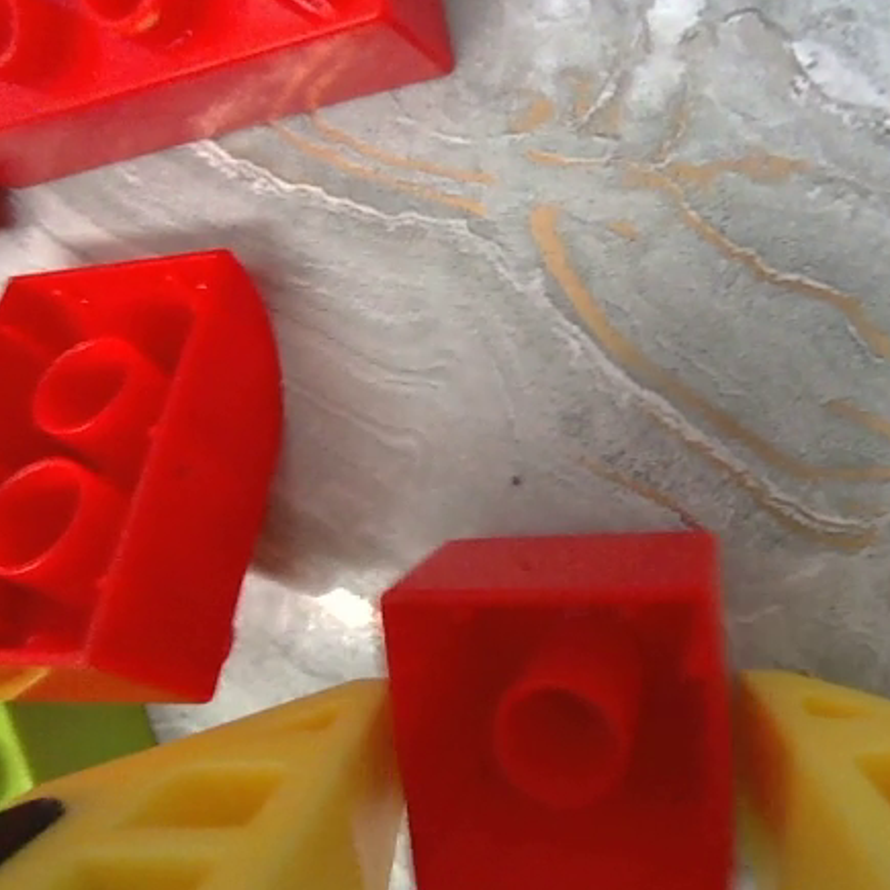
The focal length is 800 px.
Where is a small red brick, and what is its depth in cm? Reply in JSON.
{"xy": [561, 715], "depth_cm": 7.6}
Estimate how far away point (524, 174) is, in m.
0.092
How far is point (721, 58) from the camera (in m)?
0.086
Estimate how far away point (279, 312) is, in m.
0.101
